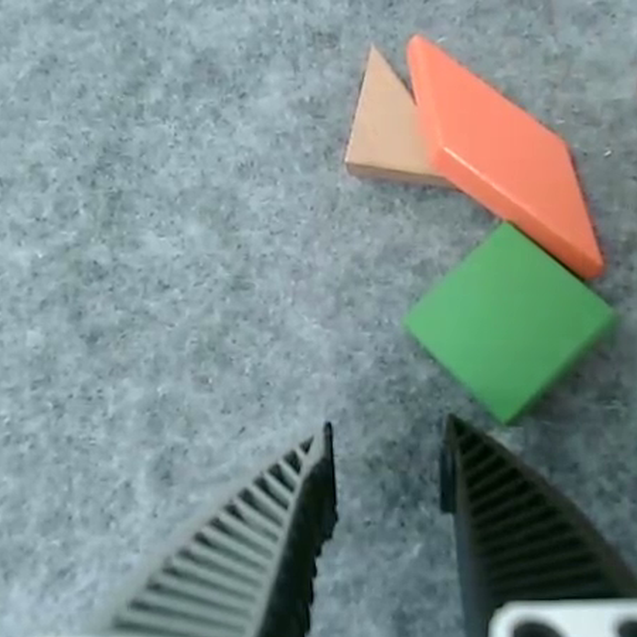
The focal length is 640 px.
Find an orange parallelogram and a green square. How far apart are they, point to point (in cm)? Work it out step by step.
Orange parallelogram: at (503, 155), depth ~ 14.9 cm
Green square: at (511, 322), depth ~ 13.8 cm
Difference across the image ~ 3.9 cm
Depth difference = 14.9 - 13.8 = 1.1 cm
Total distance = sqrt(difference across the image**2 + depth difference**2) = sqrt(3.9**2 + 1.1**2) = 4.1 cm
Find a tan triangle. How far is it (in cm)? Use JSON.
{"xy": [380, 130], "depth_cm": 15.9}
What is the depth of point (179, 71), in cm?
18.0
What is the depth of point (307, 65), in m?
0.172
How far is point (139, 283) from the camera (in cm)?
16.5
